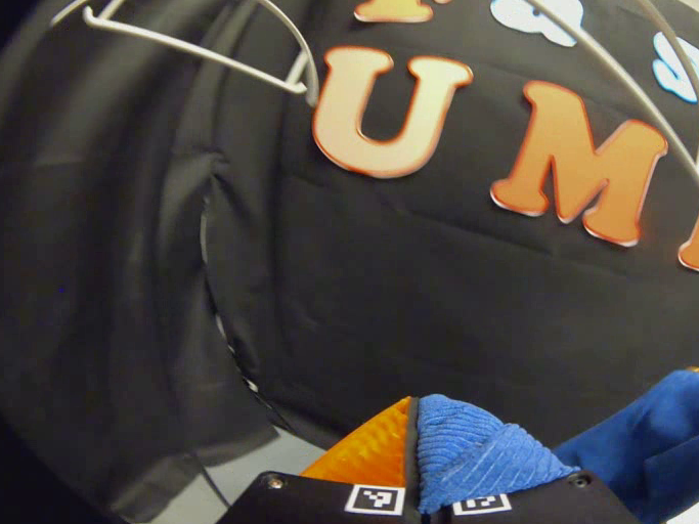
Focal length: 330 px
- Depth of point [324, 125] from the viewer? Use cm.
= 64.6
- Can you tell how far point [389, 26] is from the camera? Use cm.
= 53.9
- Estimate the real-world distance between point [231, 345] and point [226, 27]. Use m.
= 1.013
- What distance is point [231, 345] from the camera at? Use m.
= 0.940
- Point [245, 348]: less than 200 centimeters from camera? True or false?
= true
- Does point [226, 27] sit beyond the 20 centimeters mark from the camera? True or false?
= true
